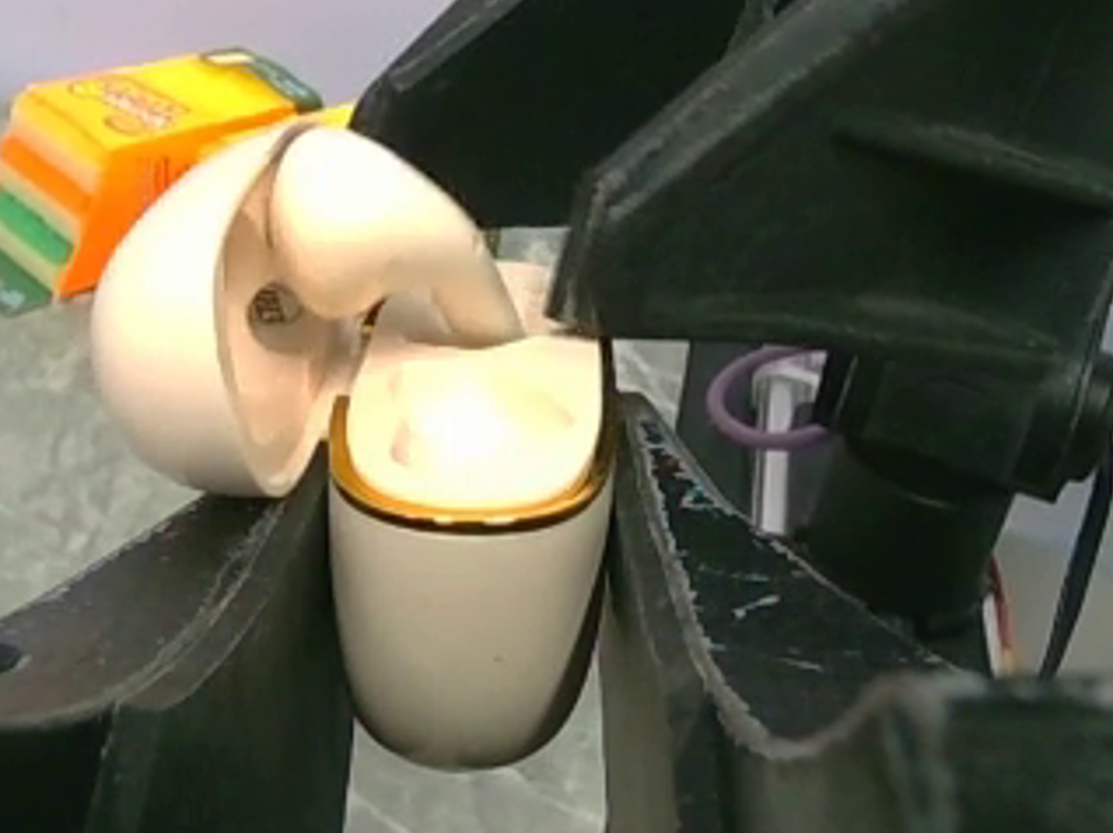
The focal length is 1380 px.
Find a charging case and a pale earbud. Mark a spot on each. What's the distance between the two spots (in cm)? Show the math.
Charging case: at (467, 449), depth ≈ 10.5 cm
Pale earbud: at (365, 229), depth ≈ 10.9 cm
Difference in the image plane ≈ 1.9 cm
Depth difference = 10.9 − 10.5 = 0.4 cm
Total distance = √(difference in the image plane² + depth difference²) = √(1.9² + 0.4²) = 1.9 cm
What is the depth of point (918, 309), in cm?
15.9
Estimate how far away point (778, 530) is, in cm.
52.2
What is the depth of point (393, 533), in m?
0.099
